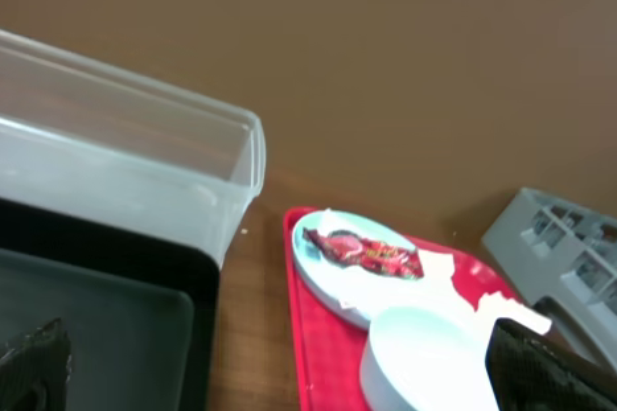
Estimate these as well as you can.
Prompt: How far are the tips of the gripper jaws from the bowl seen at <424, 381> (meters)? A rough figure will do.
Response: 0.27 meters

